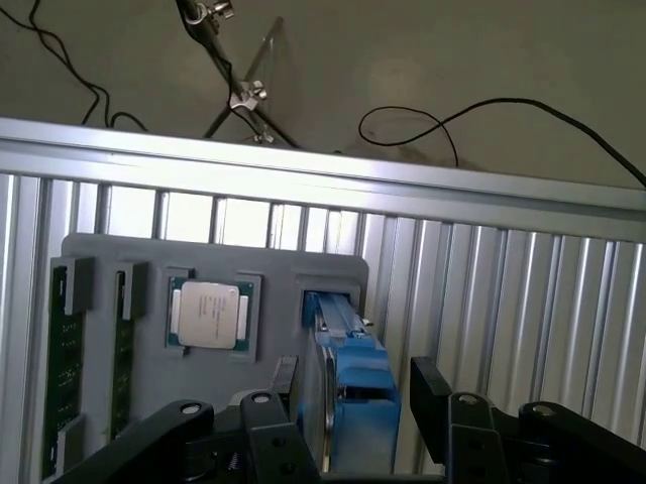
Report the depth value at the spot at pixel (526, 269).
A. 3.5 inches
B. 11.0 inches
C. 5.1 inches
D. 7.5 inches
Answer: B
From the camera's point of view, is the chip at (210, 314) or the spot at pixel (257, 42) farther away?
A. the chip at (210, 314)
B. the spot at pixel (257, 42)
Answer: B
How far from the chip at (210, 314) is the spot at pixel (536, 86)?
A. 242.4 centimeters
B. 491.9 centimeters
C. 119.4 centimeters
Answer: C
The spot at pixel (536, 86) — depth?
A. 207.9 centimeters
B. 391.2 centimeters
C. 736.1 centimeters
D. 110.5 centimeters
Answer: D
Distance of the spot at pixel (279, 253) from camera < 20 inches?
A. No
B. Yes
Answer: B
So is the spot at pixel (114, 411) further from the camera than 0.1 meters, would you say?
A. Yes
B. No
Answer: A
